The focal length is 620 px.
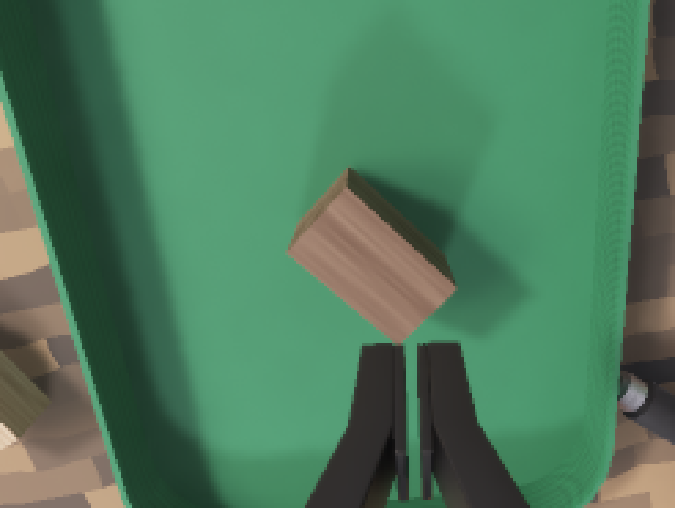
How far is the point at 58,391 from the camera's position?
0.274 metres

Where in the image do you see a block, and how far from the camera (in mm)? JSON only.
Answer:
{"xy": [371, 256], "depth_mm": 206}

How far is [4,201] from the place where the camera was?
25.1cm

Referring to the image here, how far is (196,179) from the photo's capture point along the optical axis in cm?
24.1

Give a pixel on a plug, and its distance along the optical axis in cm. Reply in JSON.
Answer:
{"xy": [662, 413], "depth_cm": 24.4}

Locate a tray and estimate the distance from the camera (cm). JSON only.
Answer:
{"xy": [289, 59], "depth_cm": 22.7}

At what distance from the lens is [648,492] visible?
27.9 cm

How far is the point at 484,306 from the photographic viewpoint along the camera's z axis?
251 mm

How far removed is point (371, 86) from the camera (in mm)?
228
